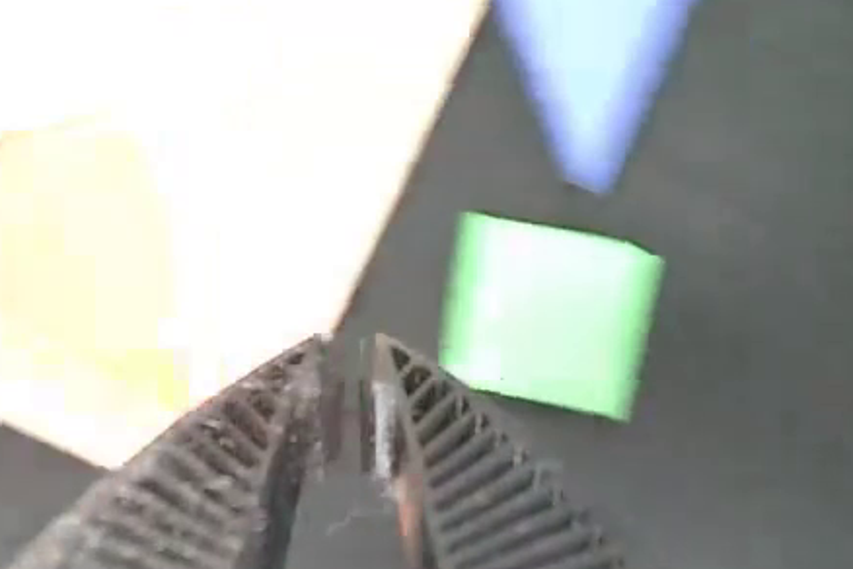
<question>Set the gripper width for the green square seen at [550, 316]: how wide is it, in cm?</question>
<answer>Best guess: 4.6 centimetres.</answer>
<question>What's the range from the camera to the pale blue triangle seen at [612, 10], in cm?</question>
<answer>17.9 centimetres from the camera.</answer>
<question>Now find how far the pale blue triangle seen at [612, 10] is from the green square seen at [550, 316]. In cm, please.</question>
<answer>About 6.3 centimetres.</answer>
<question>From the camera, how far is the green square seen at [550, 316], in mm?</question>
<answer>The depth is 184 millimetres.</answer>
